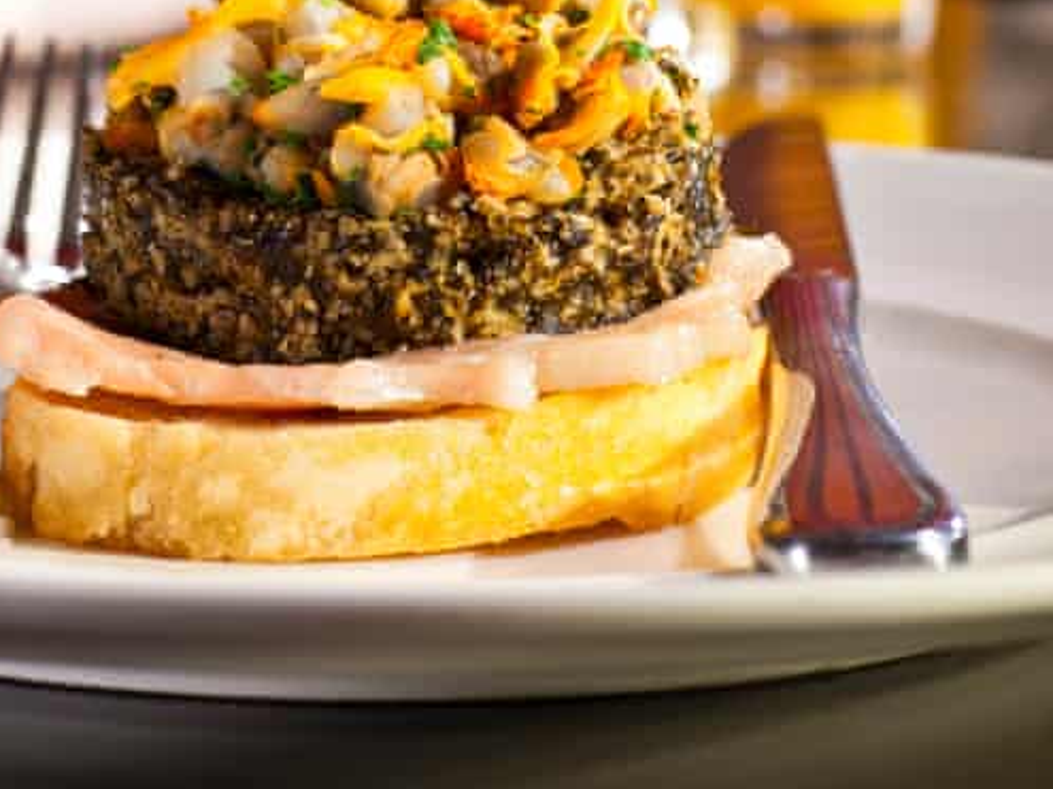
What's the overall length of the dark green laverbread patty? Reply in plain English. The length of the dark green laverbread patty is about 8.1 cm.
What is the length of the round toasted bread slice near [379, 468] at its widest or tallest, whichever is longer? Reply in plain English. The actual length of the round toasted bread slice near [379, 468] is close to 9.3 cm.
